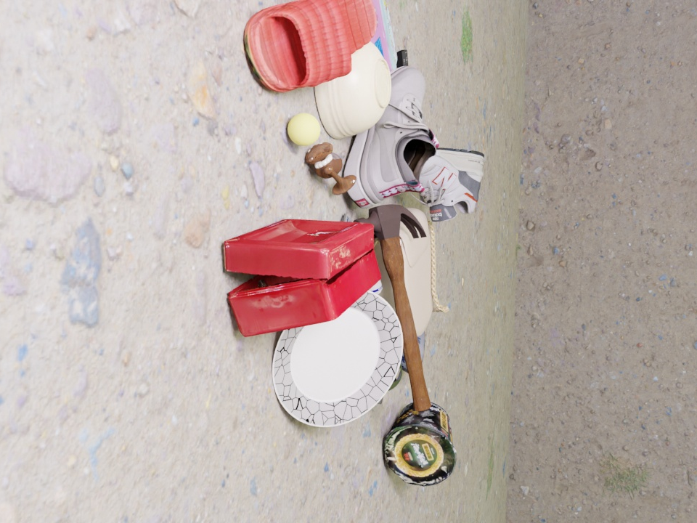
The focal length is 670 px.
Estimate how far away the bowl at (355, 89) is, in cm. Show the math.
Edges: (322, 125), (388, 67)
Actual size across the line of sight ~ 12.5 cm
Size in pixels = sqrt((388 - 322)**2 + (125 - 67)**2) = 88 px
Distance = focal length * actual size / size in pixels = 670 * 12.5 / 88 = 95.2 cm
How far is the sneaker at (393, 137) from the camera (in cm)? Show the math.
Edges: (414, 67), (371, 207)
Actual size across the line of sight ~ 22.3 cm
Size in pixels = sqrt((414 - 371)**2 + (207 - 67)**2) = 146 px
Distance = focal length * actual size / size in pixels = 670 * 22.3 / 146 = 102.3 cm
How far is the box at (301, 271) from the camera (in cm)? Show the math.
Edges: (225, 270), (378, 270)
Actual size across the line of sight ~ 17.2 cm
Size in pixels = 378 - 225 = 153 px
Distance = focal length * actual size / size in pixels = 670 * 17.2 / 153 = 75.3 cm
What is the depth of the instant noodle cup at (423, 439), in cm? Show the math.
Edges: (411, 403), (411, 484)
Actual size across the line of sight ~ 15.5 cm
Size in pixels = 484 - 403 = 81 px
Distance = focal length * actual size / size in pixels = 670 * 15.5 / 81 = 128.2 cm
